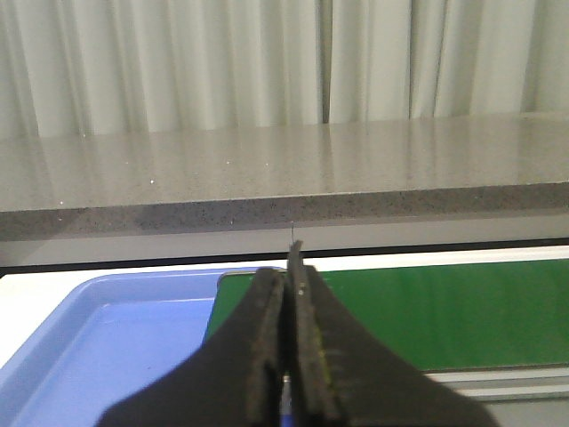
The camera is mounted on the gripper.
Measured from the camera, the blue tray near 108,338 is 46.5 cm away.
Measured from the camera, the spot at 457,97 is 108.4 cm away.
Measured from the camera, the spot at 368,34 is 102.6 cm away.
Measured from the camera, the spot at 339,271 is 44.0 cm away.
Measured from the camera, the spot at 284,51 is 102.8 cm away.
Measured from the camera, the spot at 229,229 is 61.8 cm away.
